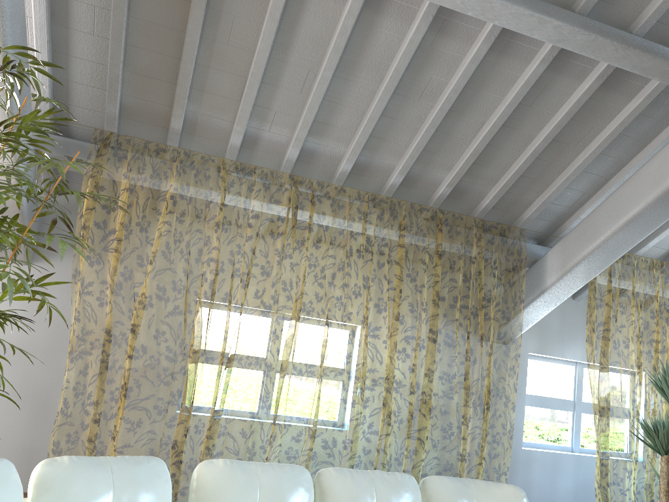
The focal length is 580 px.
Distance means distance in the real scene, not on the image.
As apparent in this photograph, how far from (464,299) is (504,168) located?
6.03m

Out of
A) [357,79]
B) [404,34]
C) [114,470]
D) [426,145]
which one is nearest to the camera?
[114,470]

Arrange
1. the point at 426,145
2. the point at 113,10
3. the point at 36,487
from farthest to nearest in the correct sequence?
the point at 426,145, the point at 113,10, the point at 36,487

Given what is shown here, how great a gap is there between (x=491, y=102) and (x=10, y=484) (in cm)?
353

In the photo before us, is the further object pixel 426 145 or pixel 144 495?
pixel 426 145

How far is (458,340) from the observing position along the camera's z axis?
10106 mm

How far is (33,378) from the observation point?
14.4ft

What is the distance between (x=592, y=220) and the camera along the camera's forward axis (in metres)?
4.53

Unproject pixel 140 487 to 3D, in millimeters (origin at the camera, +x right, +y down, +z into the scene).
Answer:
(-672, 816, 2002)

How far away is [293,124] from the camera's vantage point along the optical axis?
4150mm

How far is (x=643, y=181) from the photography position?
411 cm

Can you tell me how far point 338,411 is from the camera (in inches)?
371

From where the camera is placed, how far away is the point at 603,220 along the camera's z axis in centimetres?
441

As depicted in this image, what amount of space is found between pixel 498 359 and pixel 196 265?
5.54 metres

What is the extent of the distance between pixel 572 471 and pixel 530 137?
11.5ft

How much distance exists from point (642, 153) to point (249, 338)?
22.7 ft

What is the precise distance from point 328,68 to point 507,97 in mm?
1253

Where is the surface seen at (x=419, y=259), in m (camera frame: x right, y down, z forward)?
(1.52, 0.16, 10.35)

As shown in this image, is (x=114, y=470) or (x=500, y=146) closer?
(x=114, y=470)

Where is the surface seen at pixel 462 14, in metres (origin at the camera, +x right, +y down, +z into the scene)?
(0.77, -1.42, 3.48)

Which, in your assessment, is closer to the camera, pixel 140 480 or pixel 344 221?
pixel 140 480

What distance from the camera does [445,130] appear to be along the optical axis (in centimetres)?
422

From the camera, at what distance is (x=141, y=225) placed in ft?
33.7
